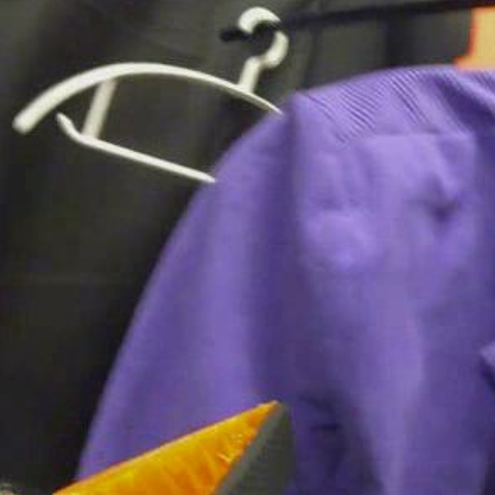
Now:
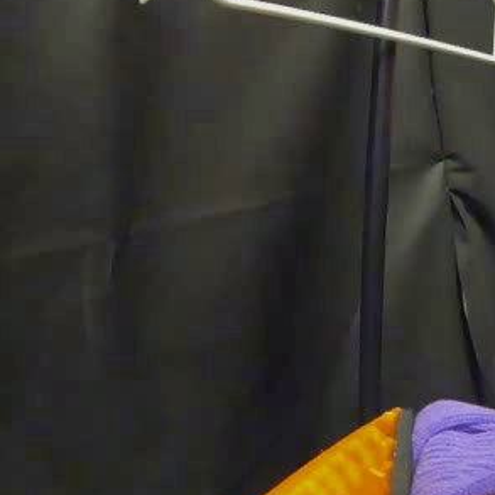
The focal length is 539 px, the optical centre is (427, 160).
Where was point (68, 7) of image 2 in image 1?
out of view
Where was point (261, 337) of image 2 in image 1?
[84, 392]
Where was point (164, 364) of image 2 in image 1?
[1, 393]
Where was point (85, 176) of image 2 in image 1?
out of view
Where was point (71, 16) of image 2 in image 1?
out of view
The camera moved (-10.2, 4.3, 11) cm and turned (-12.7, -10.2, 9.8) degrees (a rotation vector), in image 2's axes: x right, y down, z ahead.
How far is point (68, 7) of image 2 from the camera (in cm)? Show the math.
Match in image 1: out of view, so can't triangulate
Estimated depth ≈ 39.8 cm
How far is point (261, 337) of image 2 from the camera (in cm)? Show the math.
Match in image 1: (84, 392)
Lens distortion: too large to triangulate
Estimated depth ≈ 61.8 cm
